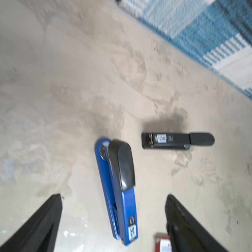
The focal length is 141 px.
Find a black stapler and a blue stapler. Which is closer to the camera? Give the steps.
Black stapler: pixel (176, 140), depth ≈ 27.9 cm
Blue stapler: pixel (117, 192), depth ≈ 20.3 cm
Depths: 20.3 < 27.9
Closer: blue stapler
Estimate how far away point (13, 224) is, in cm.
17.7
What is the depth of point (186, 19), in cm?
38.5
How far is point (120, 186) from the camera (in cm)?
19.4
